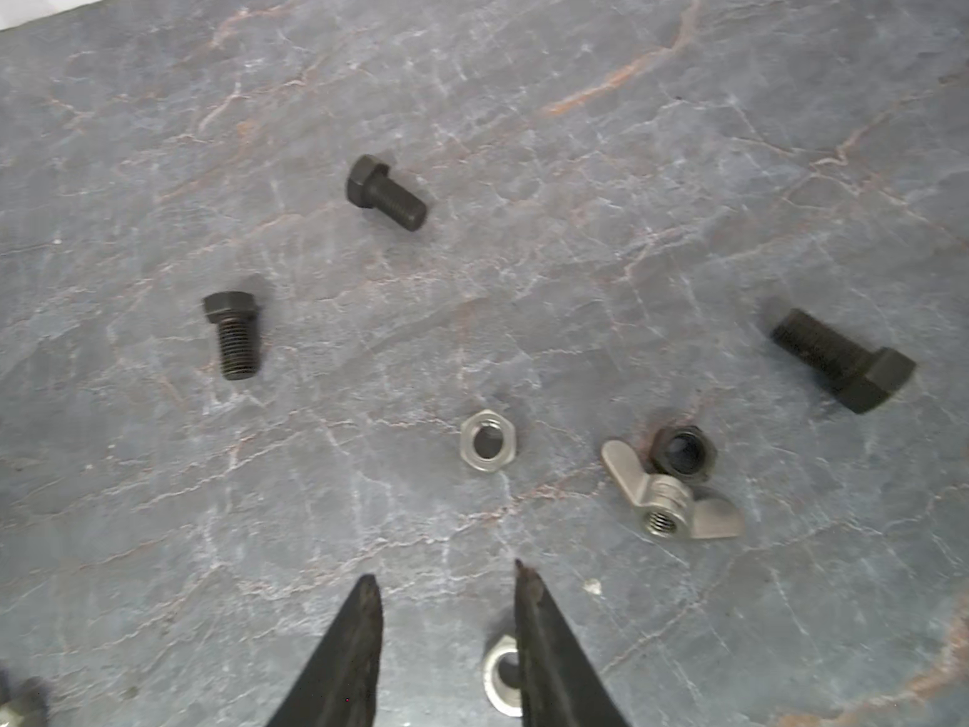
Question: Splitting the image with a vertical line between the black nut at 682,448 and the black screw at 373,190, is the black screw at 373,190 in the right or left part?
Answer: left

Question: Suppose the image were accidentally flipped horizontally. Would the black screw at 373,190 then show up to the left or right of the black nut at 682,448?
Answer: right

